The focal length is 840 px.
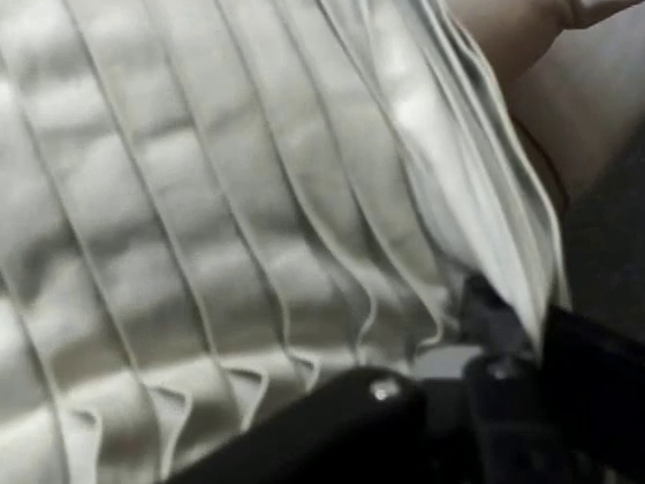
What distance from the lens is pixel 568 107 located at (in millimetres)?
583

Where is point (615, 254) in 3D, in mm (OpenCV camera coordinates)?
(452, 19, 1289)

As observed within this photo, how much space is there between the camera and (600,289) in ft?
4.127

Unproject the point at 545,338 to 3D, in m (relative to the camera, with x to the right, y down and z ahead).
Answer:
(0.038, 0.017, 0.144)

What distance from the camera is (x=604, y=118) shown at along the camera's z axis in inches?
23.33

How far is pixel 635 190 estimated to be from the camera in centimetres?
134.7

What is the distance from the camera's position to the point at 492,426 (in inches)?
4.16

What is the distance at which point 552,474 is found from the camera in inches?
3.72

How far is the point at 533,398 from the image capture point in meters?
0.118

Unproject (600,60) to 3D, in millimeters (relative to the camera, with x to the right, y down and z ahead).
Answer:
(196, -127, 591)

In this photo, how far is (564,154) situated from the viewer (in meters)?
0.584

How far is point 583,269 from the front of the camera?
1.258 metres
